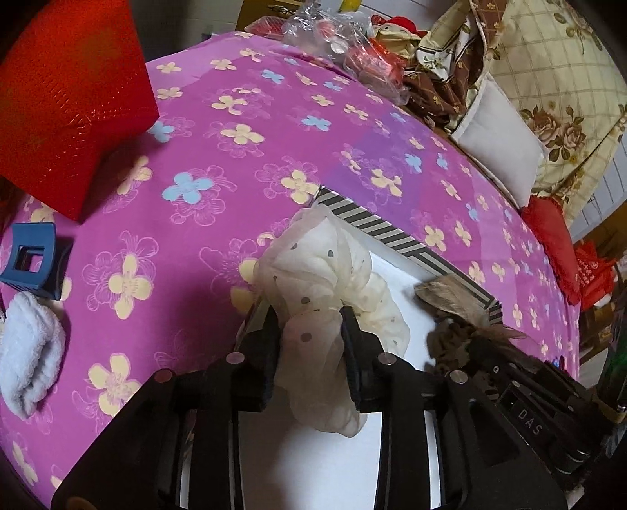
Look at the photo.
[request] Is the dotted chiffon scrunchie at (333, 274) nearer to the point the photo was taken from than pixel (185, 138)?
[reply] yes
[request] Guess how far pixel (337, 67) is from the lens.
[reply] That's 0.43 meters.
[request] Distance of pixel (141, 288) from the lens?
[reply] That's 0.13 meters.
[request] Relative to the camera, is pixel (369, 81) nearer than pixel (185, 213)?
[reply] no
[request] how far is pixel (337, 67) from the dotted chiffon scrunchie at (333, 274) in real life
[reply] ~0.55 meters
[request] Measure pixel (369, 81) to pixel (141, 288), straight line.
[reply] Somewhere around 0.66 meters.
